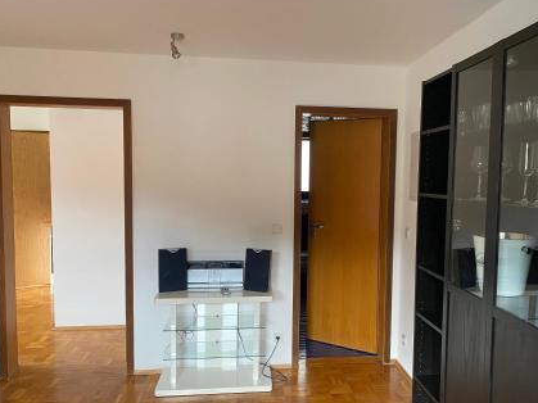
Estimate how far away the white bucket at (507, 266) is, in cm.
177.0
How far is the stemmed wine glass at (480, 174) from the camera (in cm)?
198.0
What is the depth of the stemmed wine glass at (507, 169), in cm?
177.2
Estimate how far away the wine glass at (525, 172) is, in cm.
170.4
